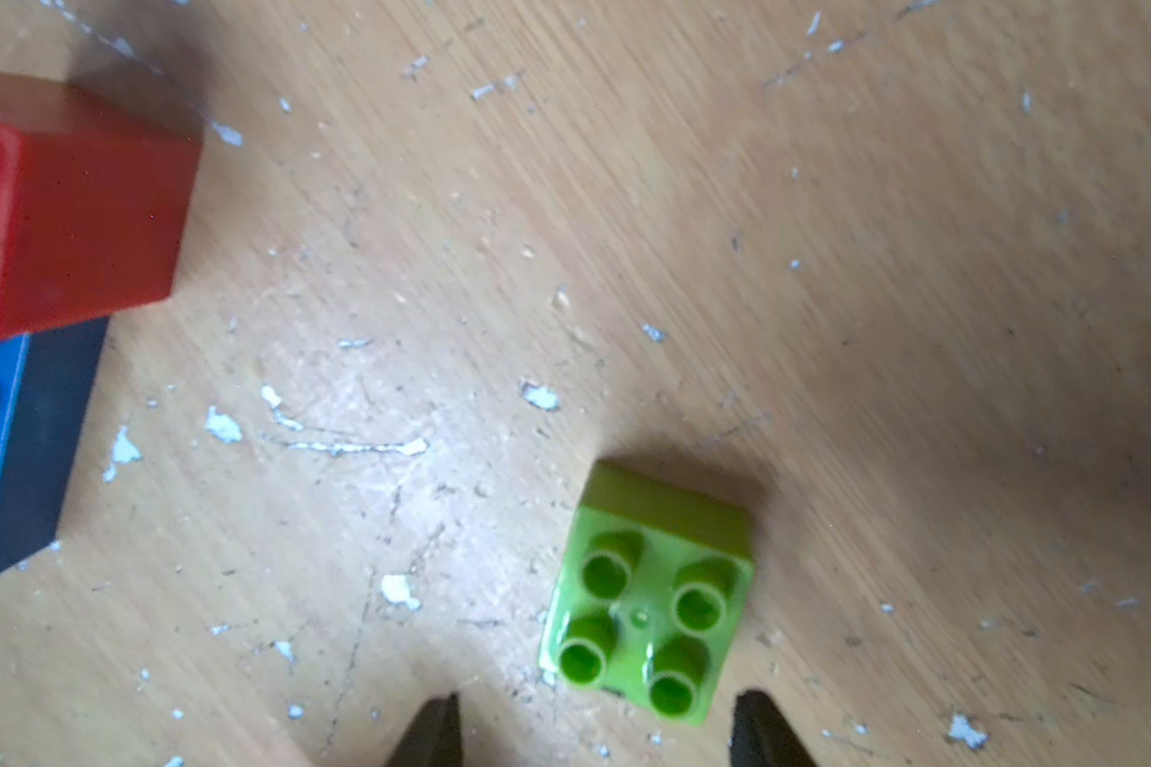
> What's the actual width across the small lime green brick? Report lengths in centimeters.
3.1cm or so.
